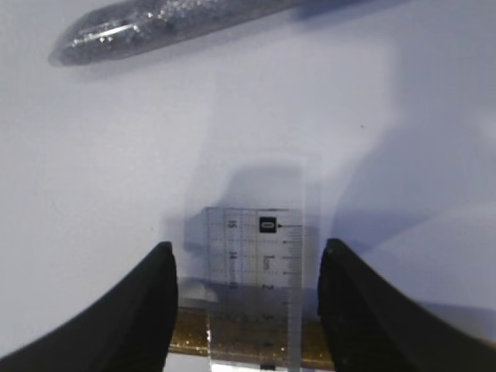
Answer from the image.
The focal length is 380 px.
**Question:** Compute the lateral displacement of the gold glitter glue tube seen at (191, 332) from the center of the fingertips. [inches]
**Answer:** 0.7 in left

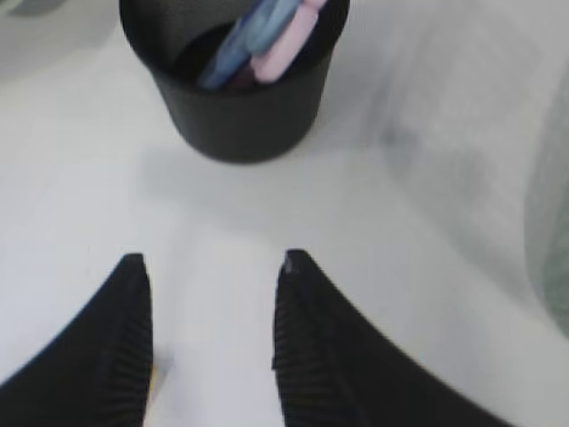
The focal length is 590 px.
**Question:** Compute the lateral displacement of the pen holder seen at (236, 34) from the center of the fingertips. [inches]
**Answer:** 0.6 in right

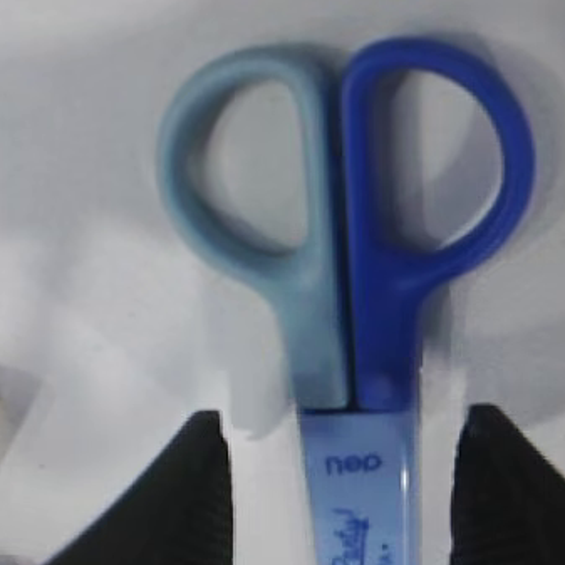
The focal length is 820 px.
**Question:** Compute the lateral displacement of the scissors seen at (351, 274) from the center of the fingertips. [inches]
**Answer:** 0.1 in right

